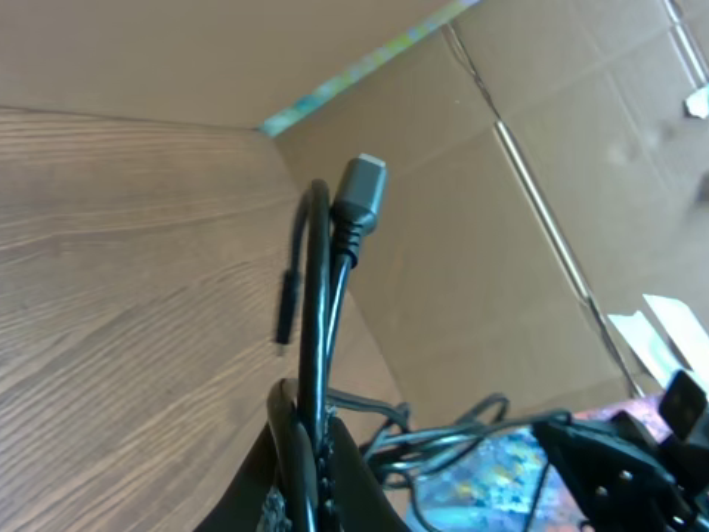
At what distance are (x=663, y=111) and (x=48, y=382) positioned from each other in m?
0.997

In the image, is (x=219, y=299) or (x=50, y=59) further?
(x=219, y=299)

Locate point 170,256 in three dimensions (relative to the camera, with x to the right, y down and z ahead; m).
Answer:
(-0.246, -0.013, 0.624)

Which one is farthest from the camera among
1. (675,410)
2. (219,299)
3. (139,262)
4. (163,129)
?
(163,129)

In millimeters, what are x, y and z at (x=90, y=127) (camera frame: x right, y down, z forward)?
(-341, -179, 591)

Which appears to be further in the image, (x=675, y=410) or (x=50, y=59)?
(x=50, y=59)

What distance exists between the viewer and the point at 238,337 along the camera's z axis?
2.235ft

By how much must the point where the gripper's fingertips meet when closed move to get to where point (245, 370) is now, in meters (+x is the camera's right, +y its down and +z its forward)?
(-0.144, 0.113, 0.570)

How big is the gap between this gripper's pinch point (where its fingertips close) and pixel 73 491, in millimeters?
414

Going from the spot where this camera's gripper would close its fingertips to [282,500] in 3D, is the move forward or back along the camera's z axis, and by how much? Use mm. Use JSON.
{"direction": "back", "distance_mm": 30}

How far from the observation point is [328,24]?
73.6cm

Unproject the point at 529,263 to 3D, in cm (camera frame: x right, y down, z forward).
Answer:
(34.3, -0.4, 98.1)

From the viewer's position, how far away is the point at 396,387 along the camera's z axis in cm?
110.5

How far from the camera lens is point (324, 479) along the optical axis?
0.068m

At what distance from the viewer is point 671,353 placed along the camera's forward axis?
0.944 meters

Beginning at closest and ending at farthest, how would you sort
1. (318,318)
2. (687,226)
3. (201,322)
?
(318,318)
(201,322)
(687,226)

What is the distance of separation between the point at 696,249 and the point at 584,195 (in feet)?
0.676

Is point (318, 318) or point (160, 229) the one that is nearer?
point (318, 318)

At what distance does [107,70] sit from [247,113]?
38.3 cm

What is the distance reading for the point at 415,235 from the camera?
103.4 cm

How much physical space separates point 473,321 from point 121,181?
2.418 ft

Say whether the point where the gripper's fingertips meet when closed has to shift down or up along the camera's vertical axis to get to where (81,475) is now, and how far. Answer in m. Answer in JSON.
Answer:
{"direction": "down", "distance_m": 0.154}

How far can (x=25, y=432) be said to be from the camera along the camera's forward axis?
0.379 m

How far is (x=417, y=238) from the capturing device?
3.391 ft

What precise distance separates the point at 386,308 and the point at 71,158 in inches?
27.98

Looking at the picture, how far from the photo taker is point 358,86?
101.0cm

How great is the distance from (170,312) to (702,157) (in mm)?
900
